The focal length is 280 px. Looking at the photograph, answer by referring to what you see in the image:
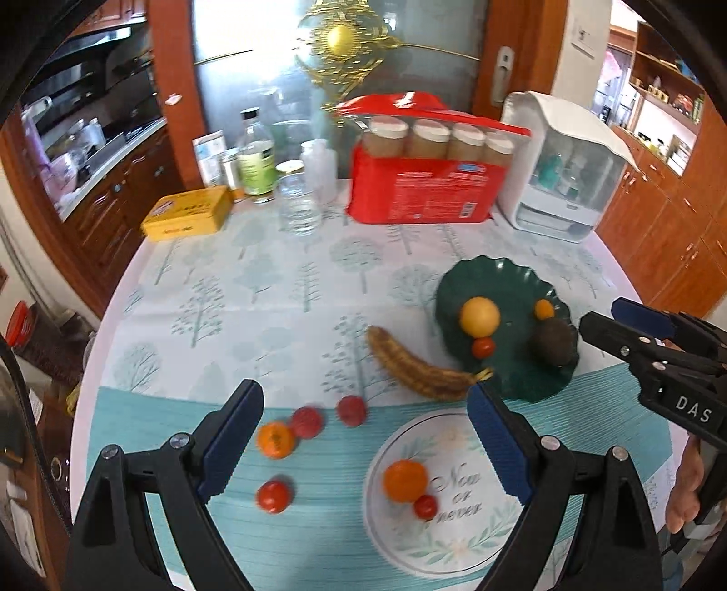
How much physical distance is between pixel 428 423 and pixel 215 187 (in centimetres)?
57.4

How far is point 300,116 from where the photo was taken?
491 millimetres

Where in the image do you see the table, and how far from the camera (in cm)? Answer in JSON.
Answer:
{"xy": [282, 282], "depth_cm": 40.0}

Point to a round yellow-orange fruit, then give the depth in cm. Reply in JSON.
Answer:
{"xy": [479, 317], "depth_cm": 32.5}

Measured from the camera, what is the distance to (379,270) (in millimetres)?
422

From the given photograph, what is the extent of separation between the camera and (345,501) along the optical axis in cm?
23.7

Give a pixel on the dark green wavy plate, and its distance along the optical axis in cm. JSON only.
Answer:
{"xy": [495, 282], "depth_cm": 40.6}

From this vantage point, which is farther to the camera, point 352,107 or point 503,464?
point 352,107

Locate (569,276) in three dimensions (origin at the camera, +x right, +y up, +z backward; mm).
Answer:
(414, 64, -445)

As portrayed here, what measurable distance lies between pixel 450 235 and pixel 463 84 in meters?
0.369

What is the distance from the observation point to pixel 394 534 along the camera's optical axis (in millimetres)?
215

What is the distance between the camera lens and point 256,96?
43.4cm

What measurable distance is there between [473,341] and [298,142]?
1.773ft

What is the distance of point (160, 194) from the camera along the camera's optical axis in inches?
52.45

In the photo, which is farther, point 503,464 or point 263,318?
point 263,318

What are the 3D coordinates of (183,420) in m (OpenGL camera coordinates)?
(-0.216, -0.136, -0.268)

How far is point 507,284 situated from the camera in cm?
40.6

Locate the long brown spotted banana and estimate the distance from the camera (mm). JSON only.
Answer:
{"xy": [422, 368], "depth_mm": 295}

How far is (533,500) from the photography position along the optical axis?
48 mm

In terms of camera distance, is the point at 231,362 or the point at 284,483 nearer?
the point at 284,483

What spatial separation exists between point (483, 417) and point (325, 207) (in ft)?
1.640
